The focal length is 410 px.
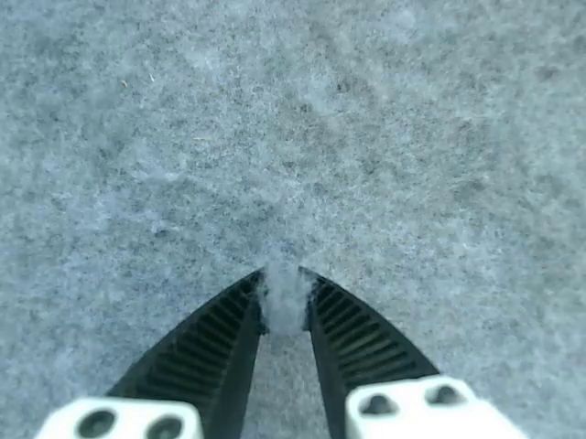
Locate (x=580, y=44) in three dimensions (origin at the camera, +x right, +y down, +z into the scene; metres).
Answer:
(0.089, -0.054, 0.127)

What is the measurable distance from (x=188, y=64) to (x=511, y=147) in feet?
0.347

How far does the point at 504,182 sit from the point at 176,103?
107 mm

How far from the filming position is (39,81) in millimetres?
138

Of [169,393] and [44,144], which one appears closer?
[169,393]

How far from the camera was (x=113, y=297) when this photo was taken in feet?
0.442

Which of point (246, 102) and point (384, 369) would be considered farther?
point (246, 102)

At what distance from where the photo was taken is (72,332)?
0.443 feet

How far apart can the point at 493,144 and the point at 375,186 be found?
0.126ft

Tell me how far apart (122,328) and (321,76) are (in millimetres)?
104

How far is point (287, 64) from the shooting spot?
13.3 cm

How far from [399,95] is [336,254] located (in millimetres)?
54

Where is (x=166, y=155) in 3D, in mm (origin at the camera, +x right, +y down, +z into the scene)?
(-41, -20, 135)

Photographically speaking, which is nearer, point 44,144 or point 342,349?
point 342,349

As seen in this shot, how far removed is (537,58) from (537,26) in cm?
1.0

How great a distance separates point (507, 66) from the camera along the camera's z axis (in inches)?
5.09

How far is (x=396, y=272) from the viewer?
13.0 cm

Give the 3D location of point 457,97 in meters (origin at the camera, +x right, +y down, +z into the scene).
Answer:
(0.052, -0.038, 0.130)

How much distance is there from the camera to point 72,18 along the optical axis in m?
0.138

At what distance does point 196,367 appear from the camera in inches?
3.53

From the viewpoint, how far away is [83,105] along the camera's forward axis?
13.7 centimetres
